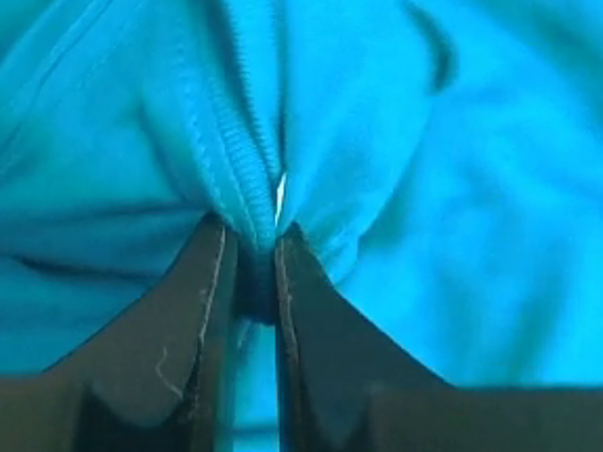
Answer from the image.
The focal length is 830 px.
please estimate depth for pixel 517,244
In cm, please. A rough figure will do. 21 cm
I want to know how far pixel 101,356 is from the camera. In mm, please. 85 mm
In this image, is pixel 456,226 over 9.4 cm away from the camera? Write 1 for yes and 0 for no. 1
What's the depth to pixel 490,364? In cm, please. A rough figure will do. 20 cm
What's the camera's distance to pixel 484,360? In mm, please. 201 mm
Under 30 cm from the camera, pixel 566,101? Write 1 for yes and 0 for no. 1
